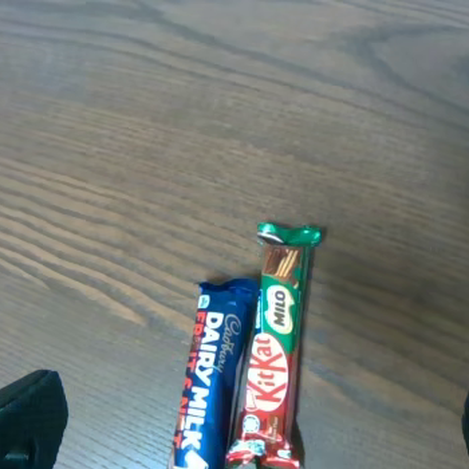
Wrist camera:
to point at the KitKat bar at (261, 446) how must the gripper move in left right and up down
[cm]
0.2 right and 12.6 down
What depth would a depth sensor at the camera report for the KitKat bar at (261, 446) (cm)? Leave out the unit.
22.9
